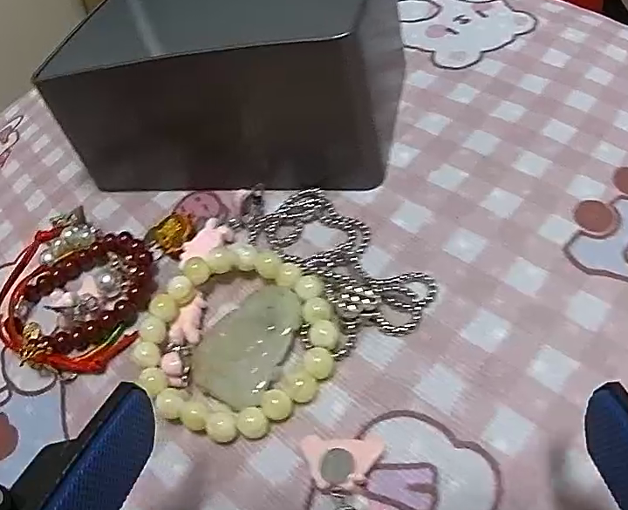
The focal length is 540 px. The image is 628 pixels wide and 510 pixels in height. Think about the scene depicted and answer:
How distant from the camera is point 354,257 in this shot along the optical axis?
190 mm

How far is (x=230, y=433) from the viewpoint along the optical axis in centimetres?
15.4

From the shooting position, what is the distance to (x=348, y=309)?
17.7 centimetres

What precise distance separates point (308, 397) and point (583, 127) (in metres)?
0.158

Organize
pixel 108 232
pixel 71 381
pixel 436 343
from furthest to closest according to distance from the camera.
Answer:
1. pixel 108 232
2. pixel 71 381
3. pixel 436 343

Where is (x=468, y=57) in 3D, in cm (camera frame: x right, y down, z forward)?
(7.6, -9.8, 24.8)

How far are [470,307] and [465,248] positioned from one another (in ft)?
0.079

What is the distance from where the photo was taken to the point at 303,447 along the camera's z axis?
0.485 ft

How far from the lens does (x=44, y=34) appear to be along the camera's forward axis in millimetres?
933

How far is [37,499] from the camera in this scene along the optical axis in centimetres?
7.3

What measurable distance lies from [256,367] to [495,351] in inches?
2.89

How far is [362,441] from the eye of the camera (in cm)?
14.4

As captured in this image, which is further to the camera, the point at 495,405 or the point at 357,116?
the point at 357,116

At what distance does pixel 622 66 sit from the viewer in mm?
222

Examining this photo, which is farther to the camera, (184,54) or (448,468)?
(184,54)

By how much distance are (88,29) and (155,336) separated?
15.1cm

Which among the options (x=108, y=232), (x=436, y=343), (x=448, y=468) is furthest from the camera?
(x=108, y=232)

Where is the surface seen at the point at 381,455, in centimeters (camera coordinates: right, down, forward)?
(1.8, 5.7, 14.5)

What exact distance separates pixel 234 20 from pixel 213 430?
139 mm

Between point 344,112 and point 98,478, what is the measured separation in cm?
13.9

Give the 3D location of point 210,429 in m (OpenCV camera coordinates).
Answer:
(-0.032, 0.052, 0.154)

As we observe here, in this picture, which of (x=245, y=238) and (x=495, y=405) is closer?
(x=495, y=405)

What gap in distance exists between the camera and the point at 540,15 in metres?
0.256
